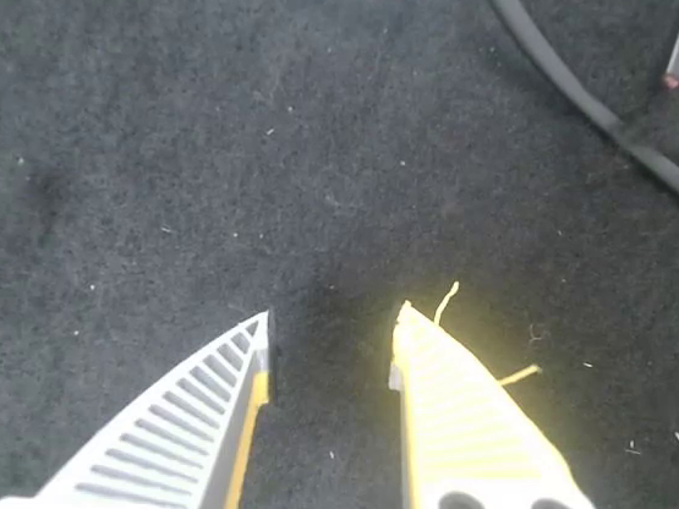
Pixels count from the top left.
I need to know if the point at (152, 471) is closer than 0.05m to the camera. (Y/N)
N
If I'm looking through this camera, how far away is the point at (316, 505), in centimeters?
15cm.
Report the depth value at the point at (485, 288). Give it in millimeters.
139mm from the camera.
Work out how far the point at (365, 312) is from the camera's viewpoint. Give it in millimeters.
139mm, roughly.
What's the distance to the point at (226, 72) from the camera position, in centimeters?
It's 13cm away.
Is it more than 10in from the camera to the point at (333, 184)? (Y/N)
N
